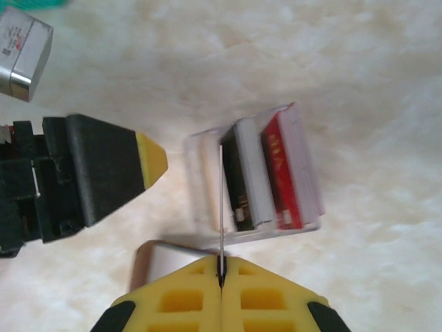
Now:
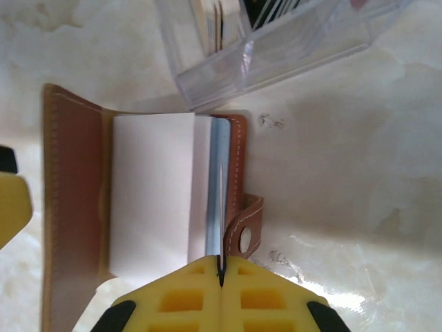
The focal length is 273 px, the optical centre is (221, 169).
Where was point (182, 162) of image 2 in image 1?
hidden
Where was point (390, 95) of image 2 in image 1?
[296, 256]
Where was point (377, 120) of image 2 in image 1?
[290, 267]
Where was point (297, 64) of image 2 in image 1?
[256, 233]
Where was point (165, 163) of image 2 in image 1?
hidden
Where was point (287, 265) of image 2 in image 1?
out of view
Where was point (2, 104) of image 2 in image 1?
hidden
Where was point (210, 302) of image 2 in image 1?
on the gripper
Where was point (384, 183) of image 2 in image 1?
hidden
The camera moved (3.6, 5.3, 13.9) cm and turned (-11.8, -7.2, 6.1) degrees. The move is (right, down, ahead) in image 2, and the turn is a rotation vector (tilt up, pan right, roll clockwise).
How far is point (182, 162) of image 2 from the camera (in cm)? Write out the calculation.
Same point in image 1: hidden, so can't triangulate
Estimated depth ≈ 12.6 cm
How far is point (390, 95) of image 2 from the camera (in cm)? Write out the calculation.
Same point in image 1: (296, 256)
Lens distortion: small
Corrected for the turn = (296, 256) rotated by (11.8, 7.2, -6.1) degrees = (337, 189)
Parallax in y = 189 − 95 = 94 px
Pixels from centre = 189 − 169 = 20 px
Depth = (focal length × move down − pixels from centre × move ahead) ÷ parallax = (273 × 5.3 − 20 × 13.9) ÷ 94 = (1446.9 − 278) ÷ 94 = 1168.9 ÷ 94 = 12.4 cm
